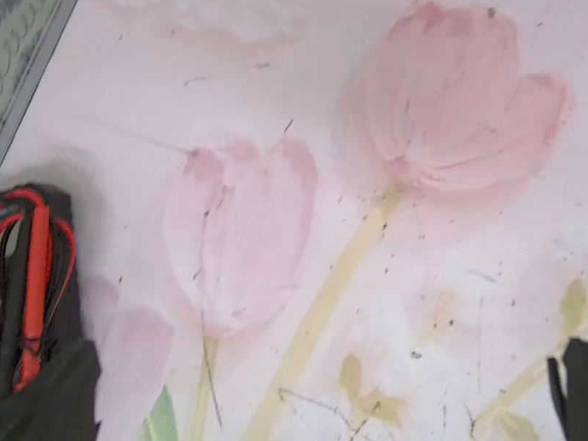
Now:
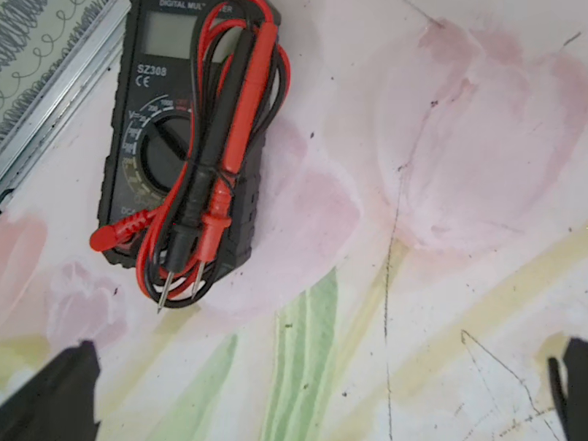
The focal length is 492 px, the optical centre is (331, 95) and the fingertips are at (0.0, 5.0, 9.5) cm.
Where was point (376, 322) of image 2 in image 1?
[210, 417]
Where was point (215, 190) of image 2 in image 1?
[21, 359]
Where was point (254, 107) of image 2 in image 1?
[43, 277]
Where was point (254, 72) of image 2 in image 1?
[36, 249]
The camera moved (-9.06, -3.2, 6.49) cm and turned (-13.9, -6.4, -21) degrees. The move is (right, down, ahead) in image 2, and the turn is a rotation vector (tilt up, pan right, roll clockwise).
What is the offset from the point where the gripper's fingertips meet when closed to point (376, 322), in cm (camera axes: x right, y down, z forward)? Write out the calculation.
Match in image 1: (210, 417)
Lens distortion: small
Without the rotation = (210, 417) rotated by (13.9, 6.4, 21) degrees = (203, 218)
Disparity in x = 203 − 376 = -173 px
Pixels from centre = 203 − 331 = -128 px
Depth = (focal length × move right − pixels from centre × move ahead) ÷ disparity = (492 × (-9.06) − (-128) × 6.49) ÷ (-173) = (-4457.52 − (-830.72)) ÷ (-173) = -3626.8 ÷ (-173) = 21.0 cm
Right of the camera ≈ 1.9 cm
Down from the camera ≈ 9.1 cm
Offset = (right, down, depth) − fingertips = (1.9, 9.1, 21.0) − (0.0, 5.0, 9.5) = (1.9, 4.1, 11.5) cm
Between the fingers? no
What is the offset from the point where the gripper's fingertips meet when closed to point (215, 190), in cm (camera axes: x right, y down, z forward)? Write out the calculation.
Match in image 1: (21, 359)
Lens distortion: small
Without the rotation = (21, 359) rotated by (13.9, 6.4, 21) degrees = (66, 112)
Disparity in x = 66 − 215 = -149 px
Pixels from centre = 66 − 331 = -265 px
Depth = (focal length × move right − pixels from centre × move ahead) ÷ disparity = (492 × (-9.06) − (-265) × 6.49) ÷ (-149) = (-4457.52 − (-1719.85)) ÷ (-149) = -2737.67 ÷ (-149) = 18.4 cm
Right of the camera ≈ -4.3 cm
Down from the camera ≈ 3.3 cm
Offset = (right, down, depth) − fingertips = (-4.3, 3.3, 18.4) − (0.0, 5.0, 9.5) = (-4.3, -1.7, 8.9) cm
Between the fingers? no
